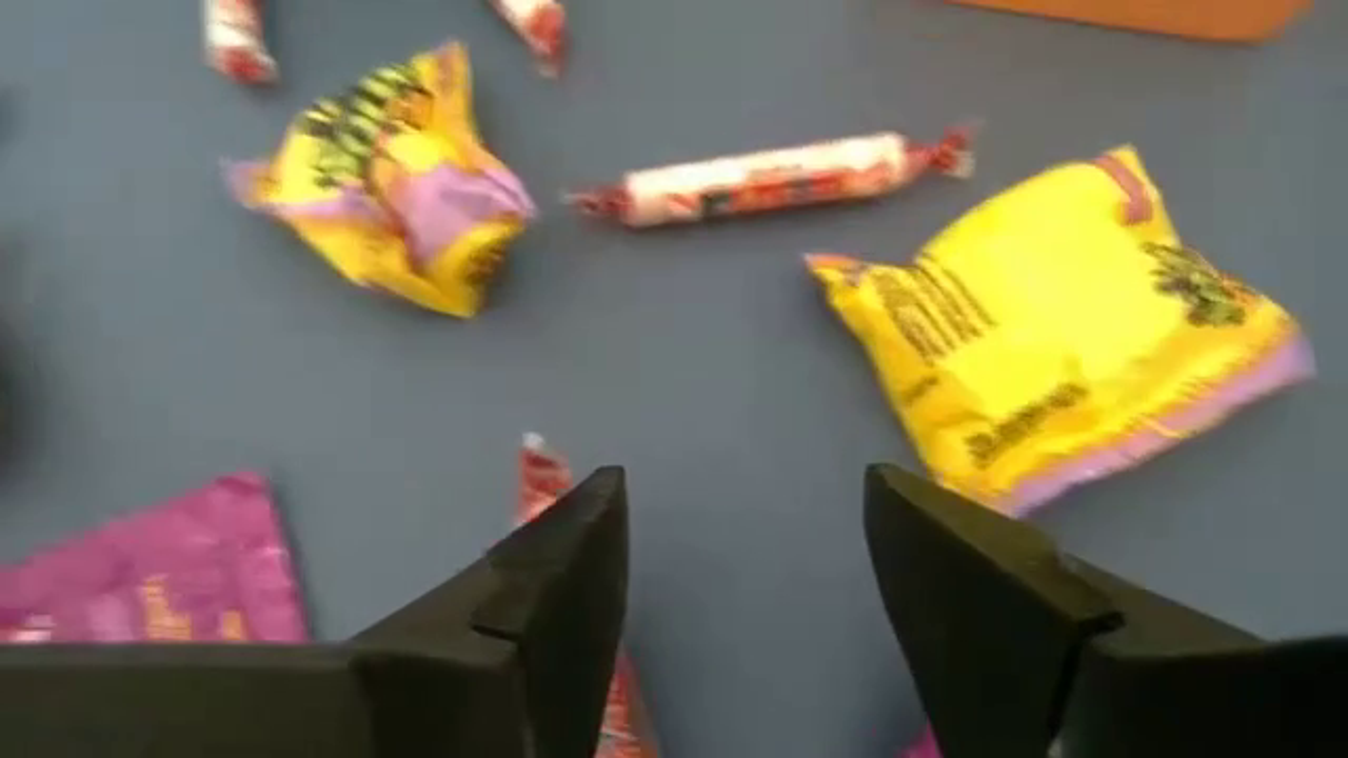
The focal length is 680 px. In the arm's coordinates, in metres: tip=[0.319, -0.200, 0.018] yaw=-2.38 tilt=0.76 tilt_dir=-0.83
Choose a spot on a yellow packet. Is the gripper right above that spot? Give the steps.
Yellow packet: at (1064, 327)
Going straight down, the gripper lands at: (730, 534)
Gap right in the picture ≈ 0.061 m
Gap up in the picture ≈ 0.033 m
Picture right, in the arm's axes = (cos(yaw), sin(yaw)) = (cos(-2.38), sin(-2.38)) = (-0.724, -0.690)
Picture up, in the arm's axes = (-sin(yaw), cos(yaw)) = (0.690, -0.724)
Move = gap right × picture right + gap up × picture up = 0.061 × (-0.724, -0.690) + 0.033 × (0.690, -0.724) = (-0.021, -0.066) m
Target = tip + move = (0.319, -0.200) + (-0.021, -0.066) = (0.298, -0.266) m
Distance to move = √((-0.021)² + (-0.066)²) = 0.069 m
Lined up (within 0.02 m)? 0.069 ≥ 0.02, so no
